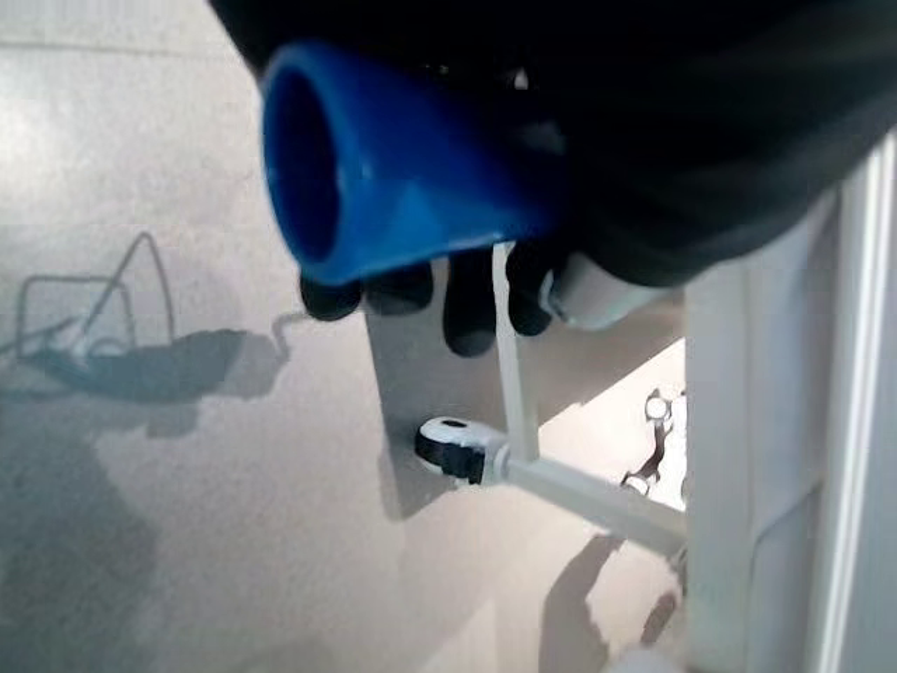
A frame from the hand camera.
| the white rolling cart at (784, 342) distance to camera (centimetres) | 21.7 |
